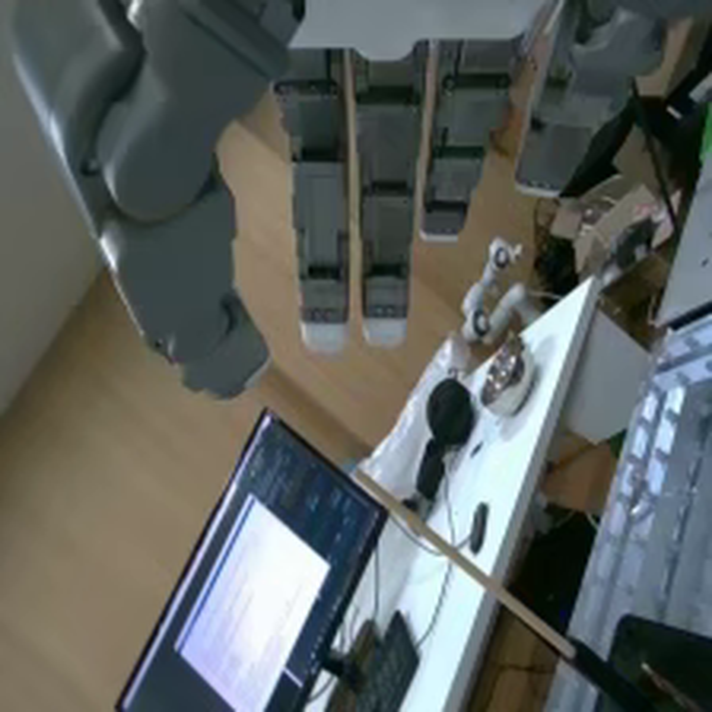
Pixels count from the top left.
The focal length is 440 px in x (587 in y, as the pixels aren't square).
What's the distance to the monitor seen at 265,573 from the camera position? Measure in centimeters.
Estimated at 91.0 cm.

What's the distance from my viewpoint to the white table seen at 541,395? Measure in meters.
About 0.695 m from the camera.

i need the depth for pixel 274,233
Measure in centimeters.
Approximately 272.7 cm.

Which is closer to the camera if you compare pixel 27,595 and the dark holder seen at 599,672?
The dark holder seen at 599,672 is in front.

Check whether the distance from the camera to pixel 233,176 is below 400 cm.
yes

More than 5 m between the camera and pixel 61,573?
no

